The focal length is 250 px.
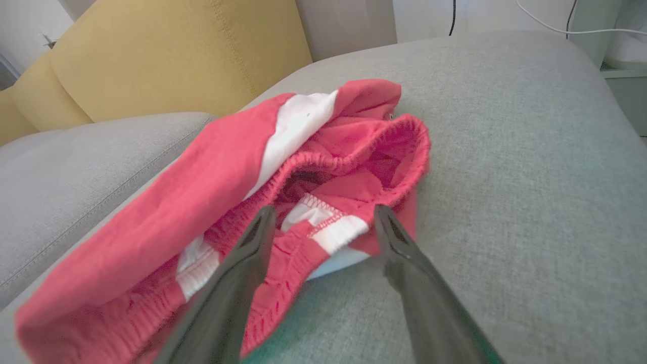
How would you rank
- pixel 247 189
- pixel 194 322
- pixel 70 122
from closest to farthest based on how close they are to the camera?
pixel 194 322 → pixel 247 189 → pixel 70 122

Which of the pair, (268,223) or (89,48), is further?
(89,48)

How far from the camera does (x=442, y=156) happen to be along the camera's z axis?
0.567 ft

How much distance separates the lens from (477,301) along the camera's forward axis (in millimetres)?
104

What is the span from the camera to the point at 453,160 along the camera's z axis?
0.553 feet

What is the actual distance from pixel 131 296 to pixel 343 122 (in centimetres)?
13.1

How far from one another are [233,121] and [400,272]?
14.0 centimetres

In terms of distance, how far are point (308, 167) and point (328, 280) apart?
0.057 m

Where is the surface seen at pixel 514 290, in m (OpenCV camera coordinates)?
(0.084, 0.043, 0.105)

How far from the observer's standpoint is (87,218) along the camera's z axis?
0.391m

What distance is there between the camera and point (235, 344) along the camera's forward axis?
66 millimetres

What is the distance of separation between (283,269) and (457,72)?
0.939 feet

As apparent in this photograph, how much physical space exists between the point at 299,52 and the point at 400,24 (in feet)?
1.287

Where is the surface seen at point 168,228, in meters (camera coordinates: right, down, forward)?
(-0.062, 0.014, 0.098)

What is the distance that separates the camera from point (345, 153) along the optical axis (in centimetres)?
12.7

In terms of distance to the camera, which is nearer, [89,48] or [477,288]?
[477,288]

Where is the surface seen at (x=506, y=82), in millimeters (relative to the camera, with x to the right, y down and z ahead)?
(179, -108, 234)

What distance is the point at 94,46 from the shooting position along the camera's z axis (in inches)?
28.84

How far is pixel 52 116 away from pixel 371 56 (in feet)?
6.333

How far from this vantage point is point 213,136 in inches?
6.38

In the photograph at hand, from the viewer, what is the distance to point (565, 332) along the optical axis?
9.1 centimetres

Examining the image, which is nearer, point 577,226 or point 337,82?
point 577,226

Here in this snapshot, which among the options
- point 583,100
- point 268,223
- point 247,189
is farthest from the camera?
point 583,100
